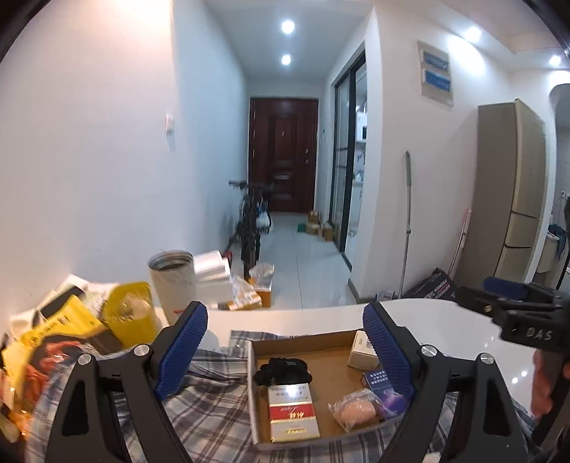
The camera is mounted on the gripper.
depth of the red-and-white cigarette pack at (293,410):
8 in.
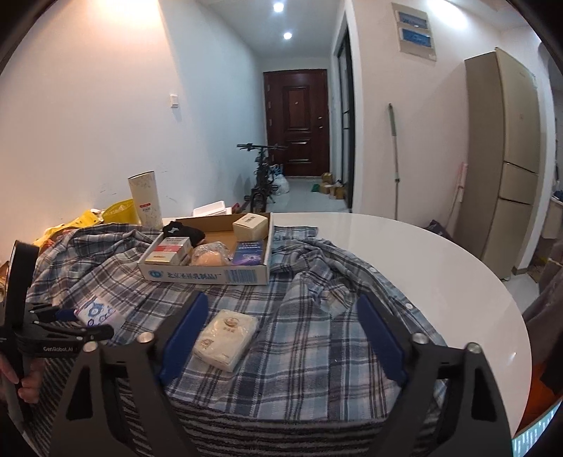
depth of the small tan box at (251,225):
16 in.
